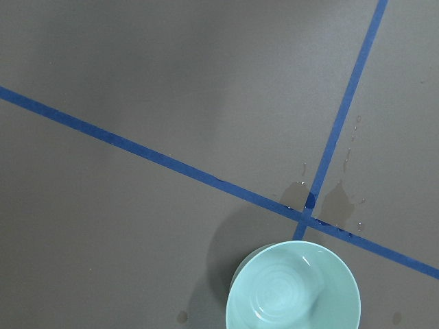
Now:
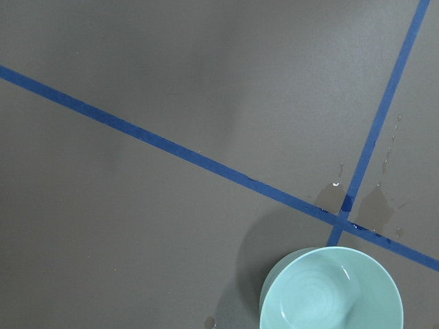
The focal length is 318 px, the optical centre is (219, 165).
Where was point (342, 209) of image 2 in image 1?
[306, 206]
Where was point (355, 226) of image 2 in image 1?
[319, 222]
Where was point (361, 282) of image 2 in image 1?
[323, 274]
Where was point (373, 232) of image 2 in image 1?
[335, 226]
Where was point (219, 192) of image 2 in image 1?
[189, 192]
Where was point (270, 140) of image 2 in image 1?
[237, 143]
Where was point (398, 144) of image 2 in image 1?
[357, 144]
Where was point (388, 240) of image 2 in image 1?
[350, 234]
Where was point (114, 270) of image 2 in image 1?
[89, 269]
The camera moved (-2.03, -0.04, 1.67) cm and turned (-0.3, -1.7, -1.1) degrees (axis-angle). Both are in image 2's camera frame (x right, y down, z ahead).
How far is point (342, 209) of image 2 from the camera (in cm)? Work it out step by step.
Same point in image 1: (306, 206)
Lens distortion: small
With the camera's turn undone = (306, 206) rotated by (0.3, 1.7, 1.1) degrees = (315, 206)
Parallax in x = 315 - 342 = -27 px
Pixels from centre = 315 - 219 = 96 px
Depth = (focal length * move right - pixels from centre * move ahead) / parallax = (318 * (-2.03) - 96 * 1.67) / (-27) = (-645.54 - 160.32) / (-27) = -805.86 / (-27) = 29.8 cm
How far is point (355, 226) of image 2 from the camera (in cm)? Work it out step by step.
Same point in image 1: (319, 222)
Lens distortion: small
With the camera's turn undone = (319, 222) rotated by (0.3, 1.7, 1.1) degrees = (328, 223)
Parallax in x = 328 - 355 = -27 px
Pixels from centre = 328 - 219 = 109 px
Depth = (focal length * move right - pixels from centre * move ahead) / parallax = (318 * (-2.03) - 109 * 1.67) / (-27) = (-645.54 - 182.03) / (-27) = -827.57 / (-27) = 30.7 cm
